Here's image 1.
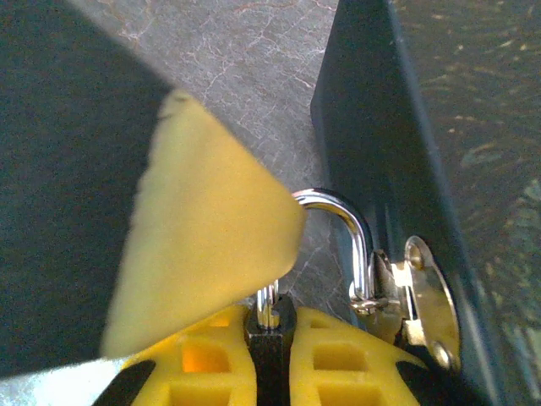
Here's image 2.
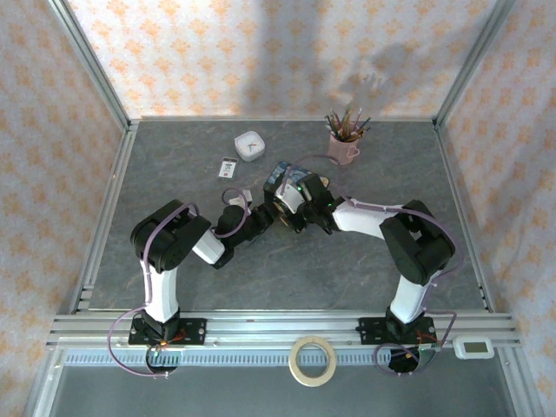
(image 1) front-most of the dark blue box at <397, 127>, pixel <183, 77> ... The dark blue box at <397, 127>.
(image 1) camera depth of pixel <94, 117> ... 3.7 cm.
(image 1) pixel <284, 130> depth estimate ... 14.5 cm.
